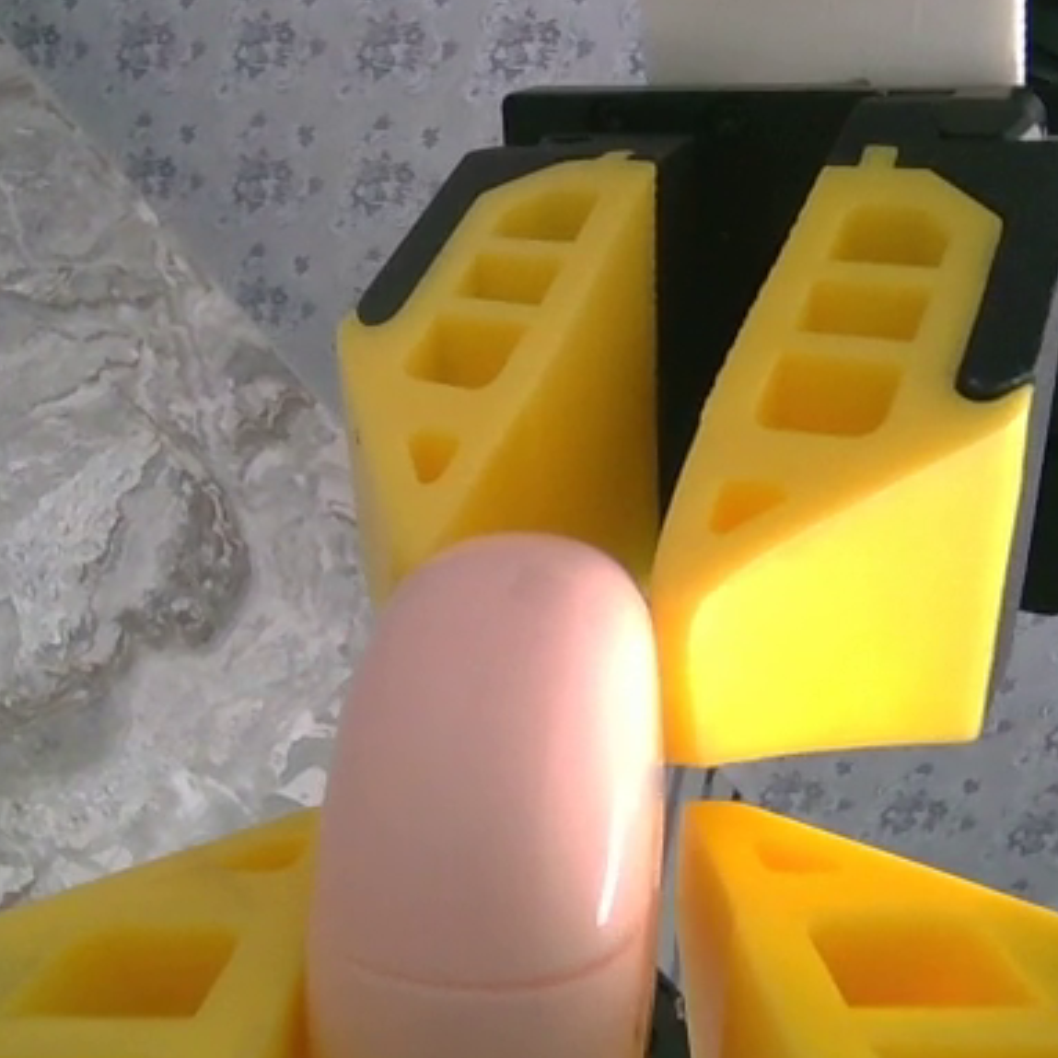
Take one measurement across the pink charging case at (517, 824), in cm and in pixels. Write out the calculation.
Actual size ~ 2.0 cm
Endpoints: (321, 824), (664, 824)
Apparent size = 664 - 321 = 343 px
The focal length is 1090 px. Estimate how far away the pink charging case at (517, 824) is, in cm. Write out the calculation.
Depth = focal length * actual size / apparent size = 1090 * 2.0 / 343 = 6.4 cm
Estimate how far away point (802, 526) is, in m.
0.08
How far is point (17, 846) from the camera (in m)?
0.39
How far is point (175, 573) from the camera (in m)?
0.52
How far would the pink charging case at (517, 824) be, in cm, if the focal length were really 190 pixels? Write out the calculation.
Depth = focal length * actual size / apparent size = 190 * 2.0 / 343 = 1.1 cm
